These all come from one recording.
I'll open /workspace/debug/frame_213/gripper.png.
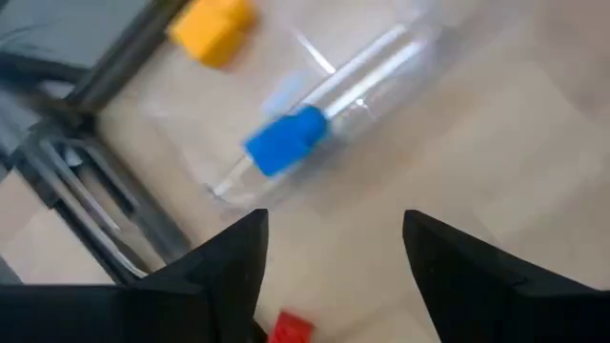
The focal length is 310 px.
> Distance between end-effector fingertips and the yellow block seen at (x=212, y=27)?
0.178 metres
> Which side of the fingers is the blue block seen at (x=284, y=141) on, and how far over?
left: 0.027 metres
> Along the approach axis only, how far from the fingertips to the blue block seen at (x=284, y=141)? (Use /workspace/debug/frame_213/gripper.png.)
0.115 metres
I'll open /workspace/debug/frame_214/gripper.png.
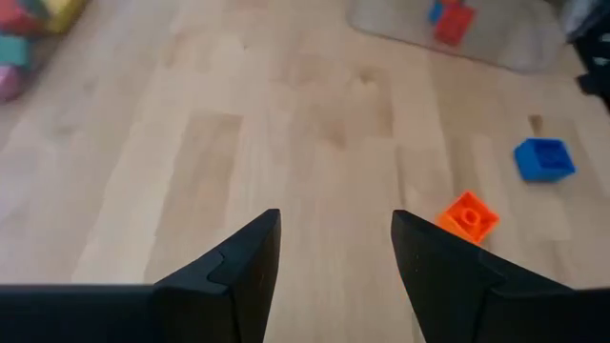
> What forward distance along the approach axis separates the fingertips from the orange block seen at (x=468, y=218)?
0.111 metres
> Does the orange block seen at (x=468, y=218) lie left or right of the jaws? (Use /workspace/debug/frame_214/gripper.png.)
right
